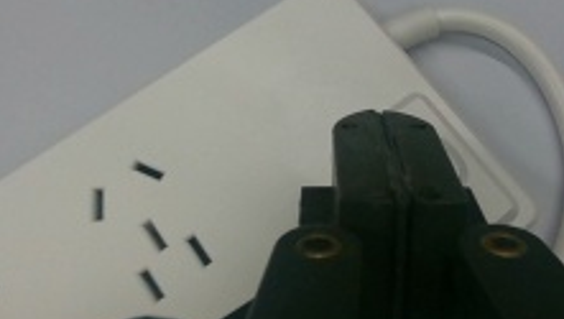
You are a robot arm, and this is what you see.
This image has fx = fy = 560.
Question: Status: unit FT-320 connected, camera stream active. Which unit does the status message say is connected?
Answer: The connected unit is FT-320.

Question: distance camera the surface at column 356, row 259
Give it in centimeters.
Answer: 7.0 centimeters

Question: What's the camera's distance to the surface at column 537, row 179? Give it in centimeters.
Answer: 15.6 centimeters

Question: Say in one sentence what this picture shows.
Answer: A dark gripper is held over a white power strip with a white cable on a plain grey surface.

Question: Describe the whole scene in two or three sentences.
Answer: A white power strip lies at an angle across a plain grey surface, with narrow dark socket slots visible on the left. A thick white cable curves away from its end at the upper right. The closed dark jaws of a gripper reach in from the bottom and cover part of the strip.

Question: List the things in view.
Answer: Power strip, white cable, dark gripper, grey surface

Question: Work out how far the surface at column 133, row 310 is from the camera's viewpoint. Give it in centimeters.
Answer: 13.0 centimeters

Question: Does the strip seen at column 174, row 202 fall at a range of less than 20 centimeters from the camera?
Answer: yes

